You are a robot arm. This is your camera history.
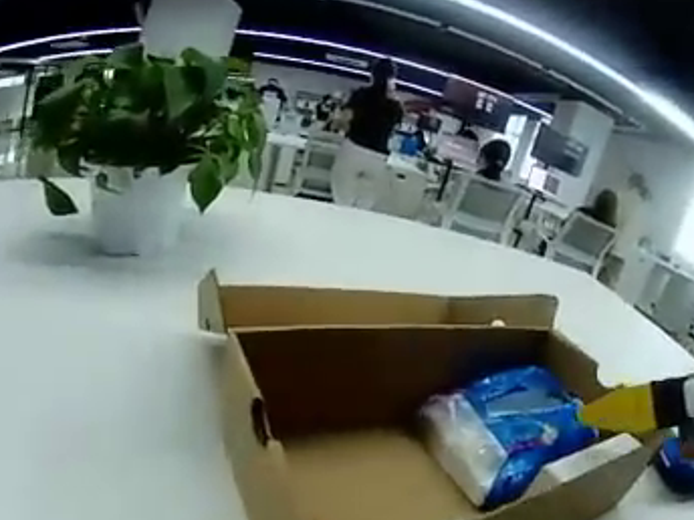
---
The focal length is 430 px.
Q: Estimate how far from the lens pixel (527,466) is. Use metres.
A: 0.24 metres
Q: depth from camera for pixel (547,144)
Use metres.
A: 3.23 metres
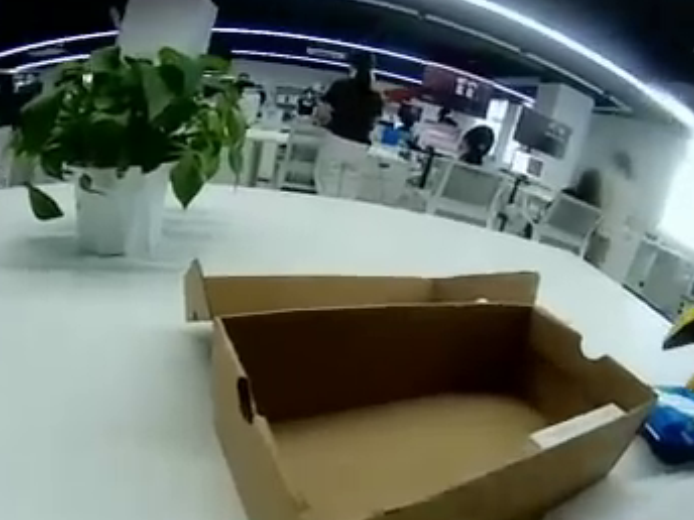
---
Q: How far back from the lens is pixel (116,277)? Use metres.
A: 0.48 metres
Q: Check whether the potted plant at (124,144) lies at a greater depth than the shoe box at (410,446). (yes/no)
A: Yes
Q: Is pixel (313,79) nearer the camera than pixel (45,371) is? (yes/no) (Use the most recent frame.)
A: No
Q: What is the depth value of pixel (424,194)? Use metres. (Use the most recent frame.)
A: 2.90 metres
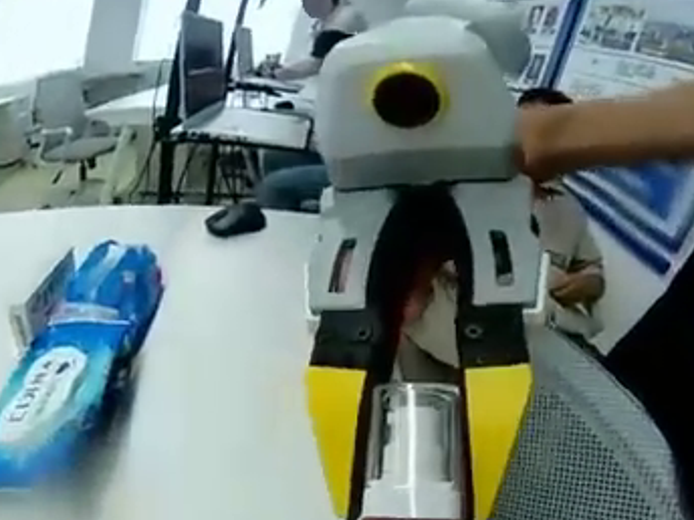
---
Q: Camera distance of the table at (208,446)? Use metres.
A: 0.29 metres
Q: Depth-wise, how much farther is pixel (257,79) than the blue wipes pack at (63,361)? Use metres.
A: 1.40 metres
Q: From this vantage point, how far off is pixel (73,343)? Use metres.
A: 0.32 metres
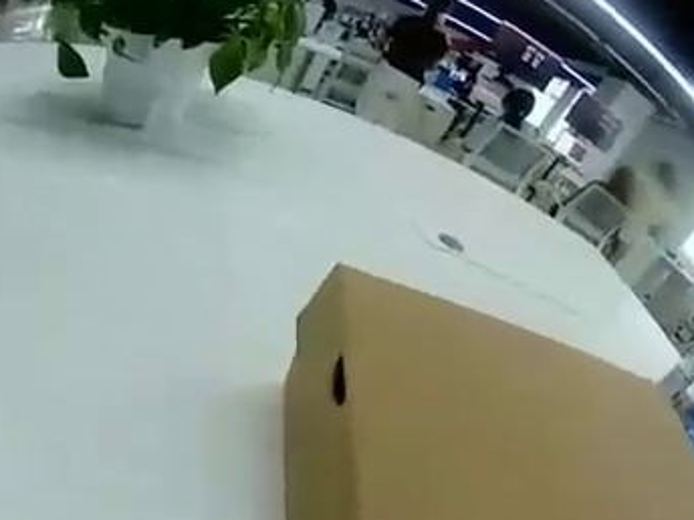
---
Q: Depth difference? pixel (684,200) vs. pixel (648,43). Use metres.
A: 0.74 metres
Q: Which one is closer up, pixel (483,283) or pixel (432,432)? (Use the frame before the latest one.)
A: Pixel (432,432)
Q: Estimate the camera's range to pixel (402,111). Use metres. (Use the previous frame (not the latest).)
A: 0.14 metres
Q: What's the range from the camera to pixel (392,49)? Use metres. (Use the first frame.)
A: 5.46 metres
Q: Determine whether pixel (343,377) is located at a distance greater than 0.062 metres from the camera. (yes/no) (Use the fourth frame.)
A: Yes
